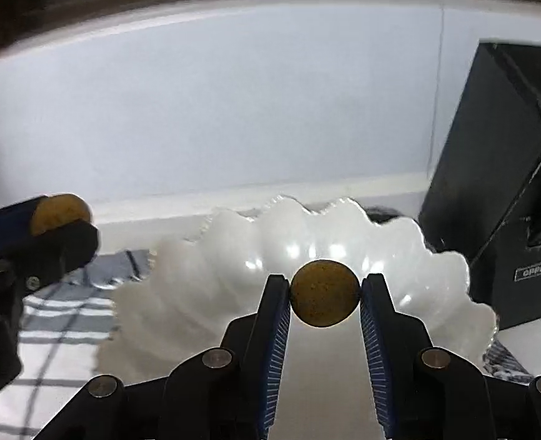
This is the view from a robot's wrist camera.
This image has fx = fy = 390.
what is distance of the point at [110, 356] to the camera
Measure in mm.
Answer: Somewhere near 249 millimetres.
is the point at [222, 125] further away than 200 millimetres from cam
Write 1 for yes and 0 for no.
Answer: 1
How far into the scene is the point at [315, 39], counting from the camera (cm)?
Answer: 32.5 centimetres.
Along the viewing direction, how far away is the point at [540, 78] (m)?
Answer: The camera is 0.192 metres from the point at [540, 78].
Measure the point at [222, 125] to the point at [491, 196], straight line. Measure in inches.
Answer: I get 10.1 inches.
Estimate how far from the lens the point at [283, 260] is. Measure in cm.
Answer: 36.7 centimetres or so.
